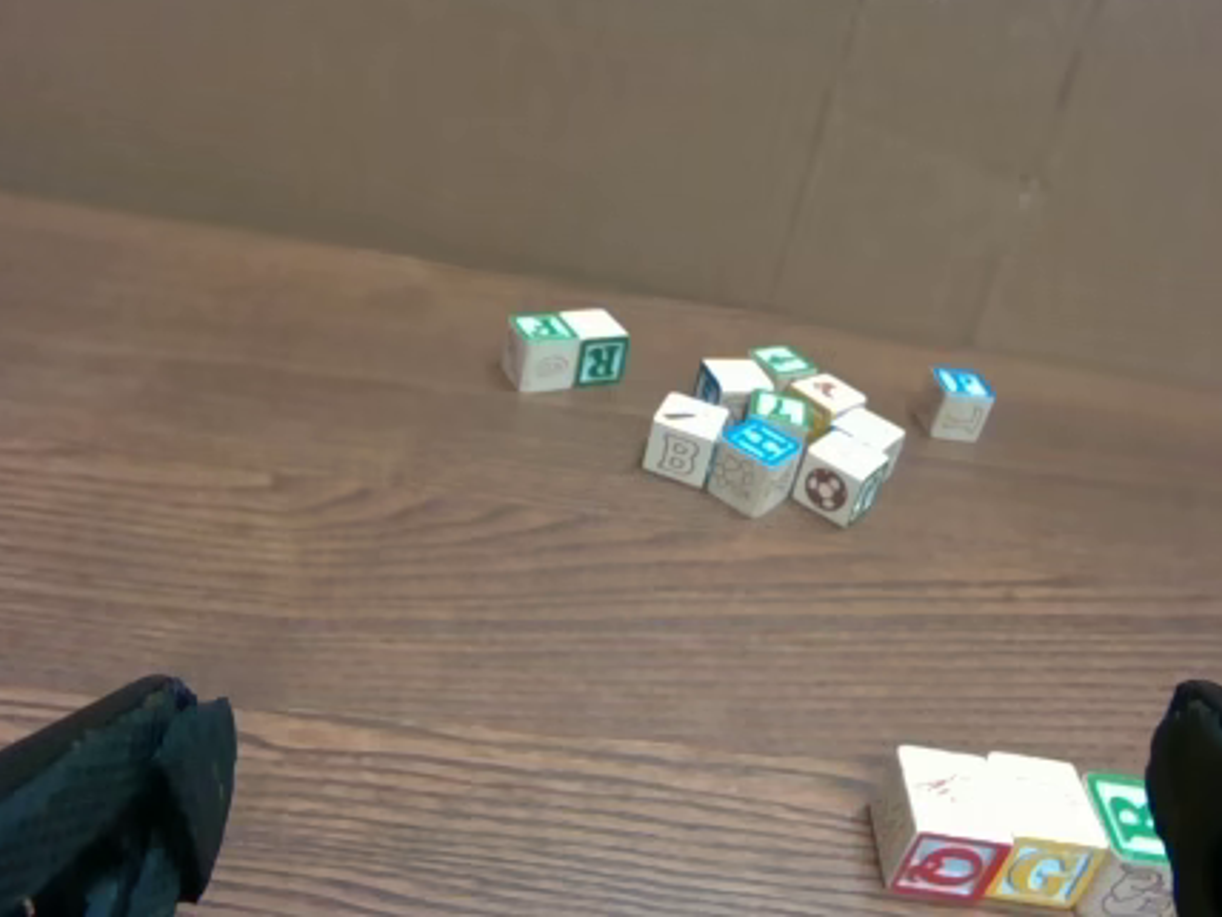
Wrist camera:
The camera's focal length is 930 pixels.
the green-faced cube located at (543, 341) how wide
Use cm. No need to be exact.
4
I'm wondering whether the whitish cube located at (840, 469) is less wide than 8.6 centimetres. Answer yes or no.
Yes.
